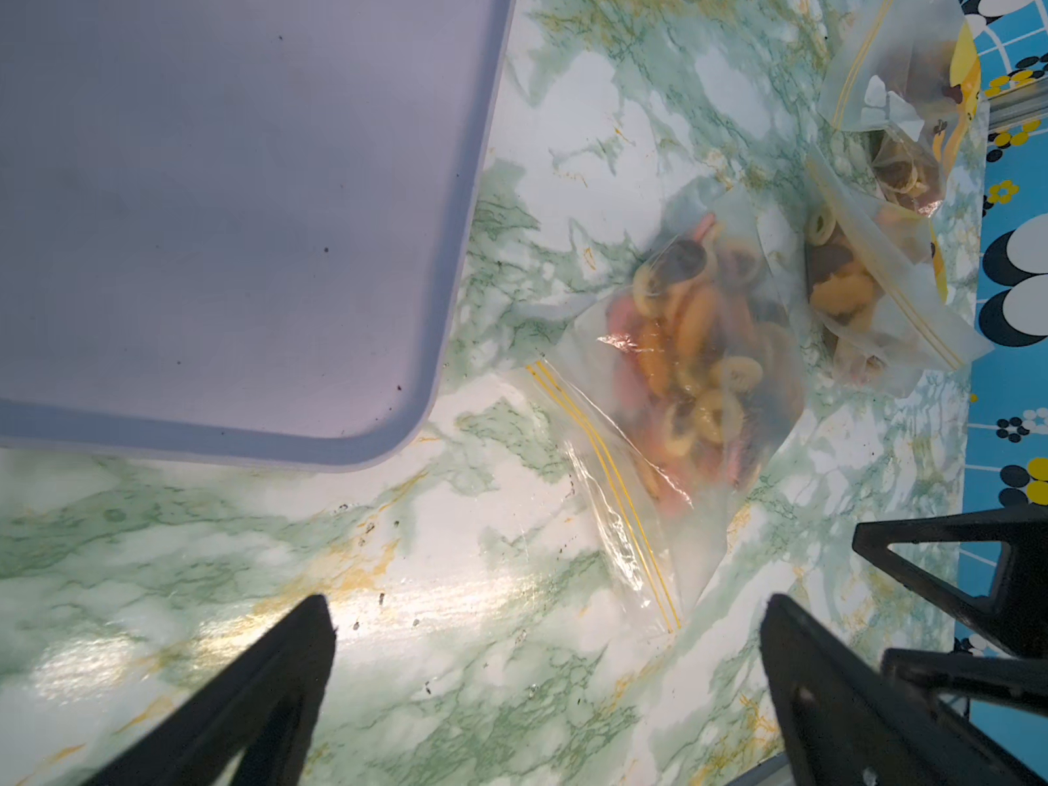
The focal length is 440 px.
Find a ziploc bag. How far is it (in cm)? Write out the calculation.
Pixel: (878, 304)
Edge pixels: (809, 153), (920, 373)
Apparent span = √((920 − 809)² + (373 − 153)²) = 246 px
Real span ≈ 17.4 cm
Distance from the camera = focal length × real span ÷ apparent span = 440 × 17.4 ÷ 246 = 31.1 cm
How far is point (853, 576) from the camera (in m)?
0.43
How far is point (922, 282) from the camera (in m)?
0.30
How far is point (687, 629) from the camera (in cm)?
29.7
